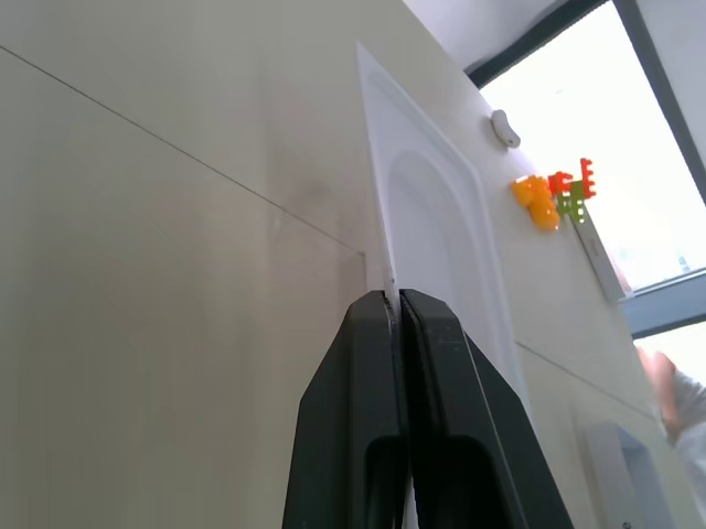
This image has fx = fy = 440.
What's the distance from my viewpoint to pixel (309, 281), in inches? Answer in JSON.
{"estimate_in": 7.8}
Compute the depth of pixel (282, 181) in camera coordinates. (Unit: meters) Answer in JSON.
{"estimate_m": 0.211}
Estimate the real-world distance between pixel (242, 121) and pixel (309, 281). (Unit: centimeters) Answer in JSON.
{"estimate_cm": 8.3}
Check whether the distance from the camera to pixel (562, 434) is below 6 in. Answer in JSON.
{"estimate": false}
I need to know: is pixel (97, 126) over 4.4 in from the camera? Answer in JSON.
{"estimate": true}
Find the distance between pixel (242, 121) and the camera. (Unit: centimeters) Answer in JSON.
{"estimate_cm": 20.5}
